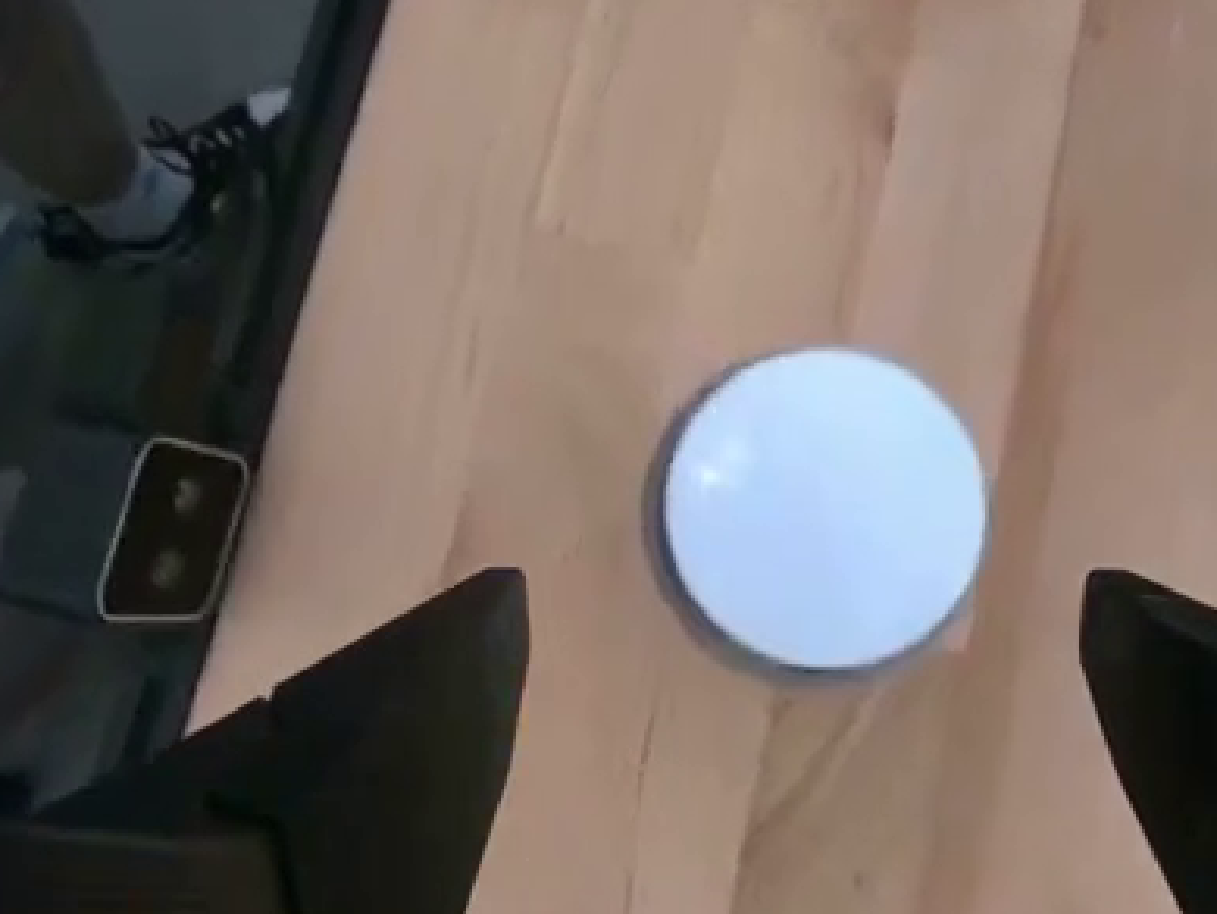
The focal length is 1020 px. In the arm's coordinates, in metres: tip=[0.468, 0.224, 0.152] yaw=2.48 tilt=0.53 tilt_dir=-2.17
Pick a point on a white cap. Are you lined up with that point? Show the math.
White cap: at (824, 508)
Spot straight below the gripper: (804, 605)
Offset right in the picture ~ 0.003 m
Offset up in the picture ~ 0.015 m
Picture right, in the arm's axes = (cos(yaw), sin(yaw)) = (cos(2.48), sin(2.48)) = (-0.789, 0.614)
Picture up, in the arm's axes = (-sin(yaw), cos(yaw)) = (-0.614, -0.789)
Move = offset right * picture right + offset up * picture up = 0.003 * (-0.789, 0.614) + 0.015 * (-0.614, -0.789) = (-0.012, -0.010) m
Target = tip + move = (0.468, 0.224) + (-0.012, -0.010) = (0.456, 0.214) m
Length of the move = sqrt((-0.012)**2 + (-0.010)**2) = 0.016 m
Lined up (within 0.02 m)? 0.016 < 0.02, so yes
